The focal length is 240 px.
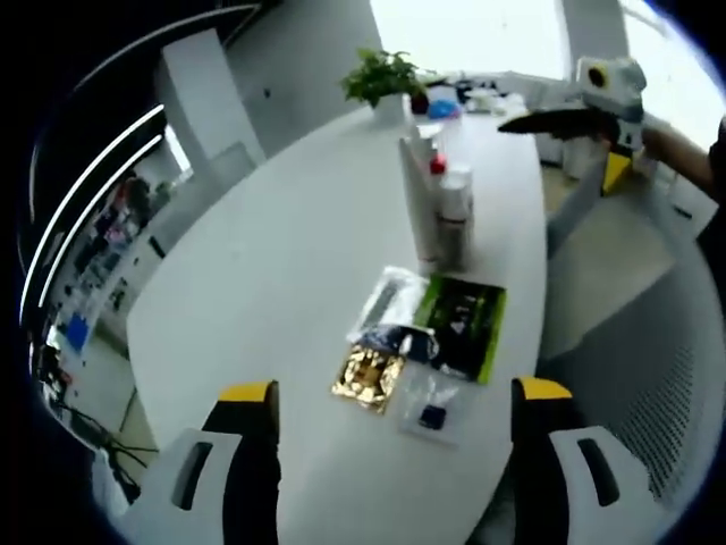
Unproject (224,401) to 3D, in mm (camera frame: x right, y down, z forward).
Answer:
(-67, 50, 73)

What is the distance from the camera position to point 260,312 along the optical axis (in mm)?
338

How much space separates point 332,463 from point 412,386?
116mm

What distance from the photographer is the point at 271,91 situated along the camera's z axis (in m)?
1.98

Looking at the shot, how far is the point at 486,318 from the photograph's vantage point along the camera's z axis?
0.809 feet

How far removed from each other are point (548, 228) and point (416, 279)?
0.759 feet

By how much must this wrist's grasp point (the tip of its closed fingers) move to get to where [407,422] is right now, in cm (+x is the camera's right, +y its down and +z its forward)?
(2.4, 8.5, 7.5)

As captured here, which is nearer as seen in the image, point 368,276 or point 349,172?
point 368,276

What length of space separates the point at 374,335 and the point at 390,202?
0.886ft

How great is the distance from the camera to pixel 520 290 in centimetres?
25.9

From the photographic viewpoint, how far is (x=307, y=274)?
1.198 feet

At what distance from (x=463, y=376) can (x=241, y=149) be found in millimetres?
2058

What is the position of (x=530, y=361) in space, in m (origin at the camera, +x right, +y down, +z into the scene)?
(0.147, 0.084, 0.204)

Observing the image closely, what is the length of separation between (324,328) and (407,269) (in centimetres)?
13.2

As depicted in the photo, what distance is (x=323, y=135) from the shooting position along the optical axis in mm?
1020

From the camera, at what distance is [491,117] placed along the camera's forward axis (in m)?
0.73

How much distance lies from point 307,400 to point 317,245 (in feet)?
0.85

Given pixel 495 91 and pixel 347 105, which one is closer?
pixel 495 91

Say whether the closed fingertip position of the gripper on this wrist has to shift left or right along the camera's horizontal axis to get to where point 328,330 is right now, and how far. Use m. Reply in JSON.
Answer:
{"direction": "left", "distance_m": 0.068}

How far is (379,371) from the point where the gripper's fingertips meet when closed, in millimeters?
125

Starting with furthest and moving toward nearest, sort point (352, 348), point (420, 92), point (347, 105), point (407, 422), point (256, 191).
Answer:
1. point (347, 105)
2. point (420, 92)
3. point (256, 191)
4. point (352, 348)
5. point (407, 422)

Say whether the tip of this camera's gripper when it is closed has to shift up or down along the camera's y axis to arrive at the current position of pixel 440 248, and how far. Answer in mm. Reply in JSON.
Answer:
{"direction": "up", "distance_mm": 86}

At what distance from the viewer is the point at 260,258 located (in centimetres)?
43.2

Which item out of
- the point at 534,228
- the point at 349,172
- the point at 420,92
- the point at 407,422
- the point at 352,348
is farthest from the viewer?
the point at 420,92

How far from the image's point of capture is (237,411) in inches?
2.75

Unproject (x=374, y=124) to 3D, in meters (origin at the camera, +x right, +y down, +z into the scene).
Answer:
(-0.049, -0.702, 0.930)
